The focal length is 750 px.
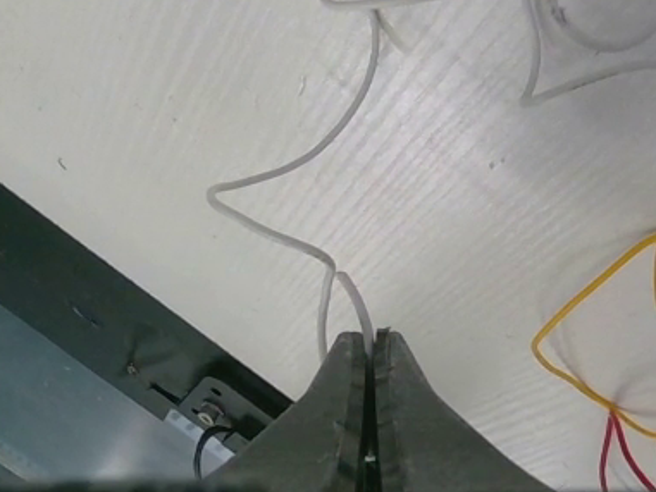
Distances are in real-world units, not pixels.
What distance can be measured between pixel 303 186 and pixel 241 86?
0.123 ft

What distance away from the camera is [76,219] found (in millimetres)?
328

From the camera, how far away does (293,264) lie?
0.272 metres

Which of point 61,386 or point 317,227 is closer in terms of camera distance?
point 317,227

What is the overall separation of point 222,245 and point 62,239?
4.09 inches

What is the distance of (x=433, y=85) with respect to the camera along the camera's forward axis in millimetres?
188

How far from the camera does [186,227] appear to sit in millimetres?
291

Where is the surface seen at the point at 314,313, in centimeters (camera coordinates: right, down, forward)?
(-0.5, 2.6, 28.9)

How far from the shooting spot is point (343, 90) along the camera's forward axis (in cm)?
20.4

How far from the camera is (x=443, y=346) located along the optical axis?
0.862 ft

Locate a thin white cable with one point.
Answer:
[336, 126]

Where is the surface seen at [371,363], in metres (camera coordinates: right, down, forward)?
(0.007, 0.019, 0.121)

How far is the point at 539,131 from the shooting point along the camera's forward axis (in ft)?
0.595

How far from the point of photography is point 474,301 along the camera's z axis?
0.238 m

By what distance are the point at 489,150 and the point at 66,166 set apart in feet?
0.598

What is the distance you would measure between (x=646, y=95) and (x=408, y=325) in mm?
128

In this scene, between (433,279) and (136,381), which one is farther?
(136,381)

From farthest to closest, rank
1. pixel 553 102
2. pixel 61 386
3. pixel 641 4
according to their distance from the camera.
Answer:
pixel 61 386, pixel 553 102, pixel 641 4
